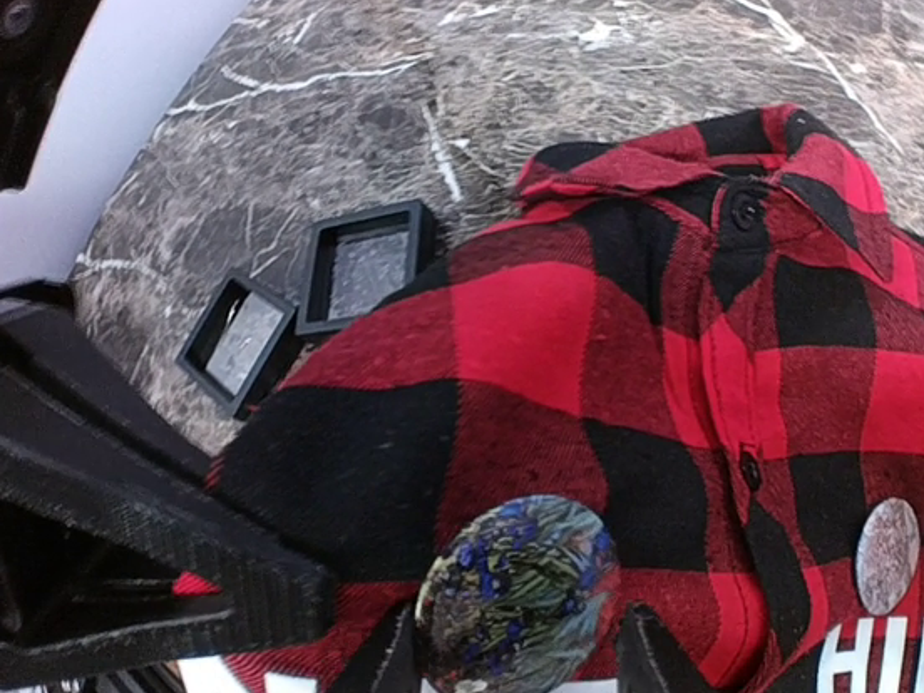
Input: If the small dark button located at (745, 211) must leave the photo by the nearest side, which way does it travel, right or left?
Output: right
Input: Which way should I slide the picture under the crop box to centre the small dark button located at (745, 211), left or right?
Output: left
